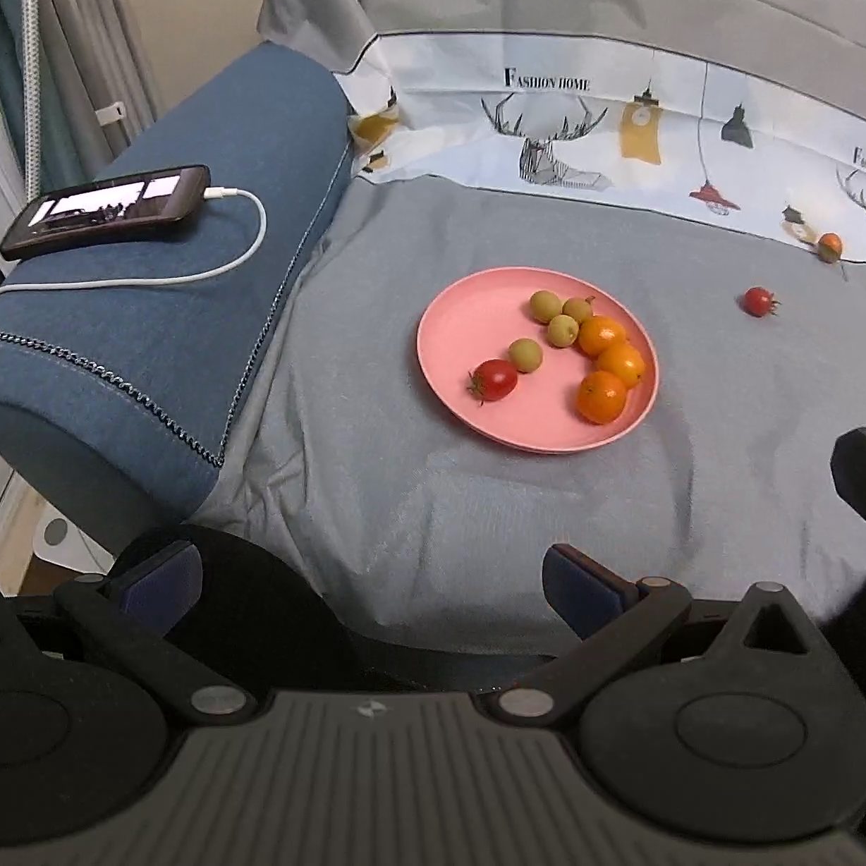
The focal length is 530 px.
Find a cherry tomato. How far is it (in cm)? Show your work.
Location: (493, 380)
Edges: (474, 396), (512, 364)
Size in pixels = √((512 − 474)² + (396 − 364)²) = 50 px
Physical size ≈ 3.8 cm
Distance = focal length × physical size ÷ size in pixels = 530 × 3.8 ÷ 50 = 40.3 cm
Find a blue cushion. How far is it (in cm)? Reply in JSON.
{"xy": [108, 396], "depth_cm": 25.5}
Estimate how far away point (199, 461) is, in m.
0.307
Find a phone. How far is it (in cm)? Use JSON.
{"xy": [144, 205], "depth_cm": 31.0}
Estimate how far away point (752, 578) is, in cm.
28.4
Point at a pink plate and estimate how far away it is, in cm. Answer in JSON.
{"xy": [469, 326], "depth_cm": 43.1}
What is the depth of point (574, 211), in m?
0.542
